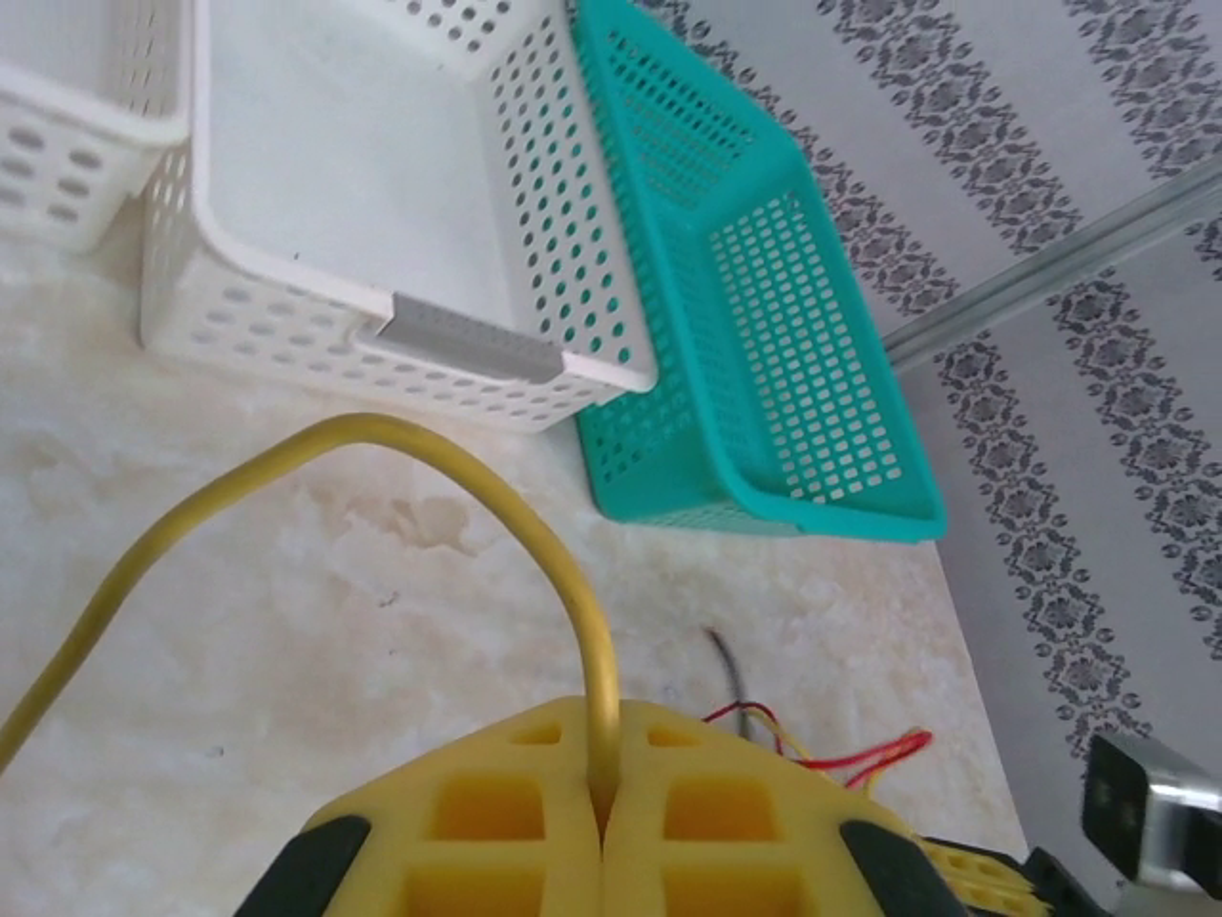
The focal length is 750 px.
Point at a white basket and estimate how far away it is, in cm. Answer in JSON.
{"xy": [384, 220], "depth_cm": 38.5}
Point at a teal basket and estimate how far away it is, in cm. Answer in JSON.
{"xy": [774, 425], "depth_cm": 56.7}
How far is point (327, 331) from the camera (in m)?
0.269
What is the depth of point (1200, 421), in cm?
69.3
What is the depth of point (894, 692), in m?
0.574
